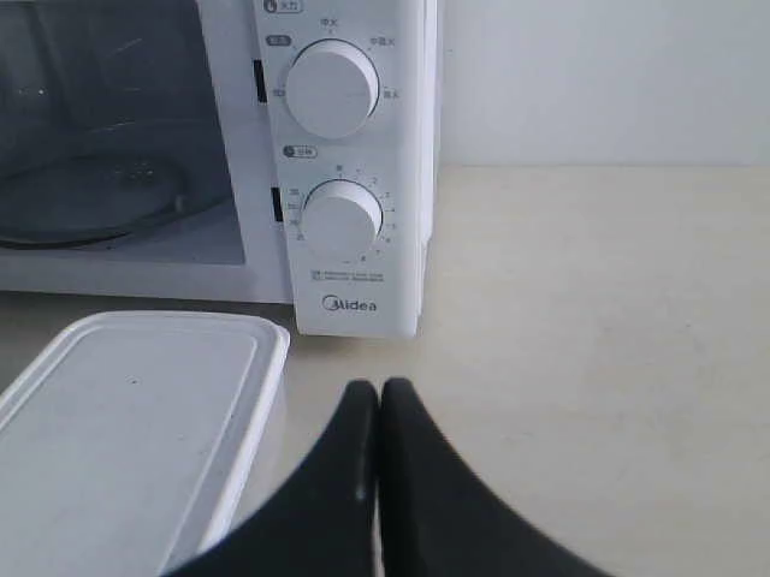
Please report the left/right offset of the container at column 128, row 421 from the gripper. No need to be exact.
Left 123 mm.
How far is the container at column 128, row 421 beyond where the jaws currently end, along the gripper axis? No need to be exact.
148 mm.
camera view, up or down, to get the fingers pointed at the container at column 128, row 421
Down.
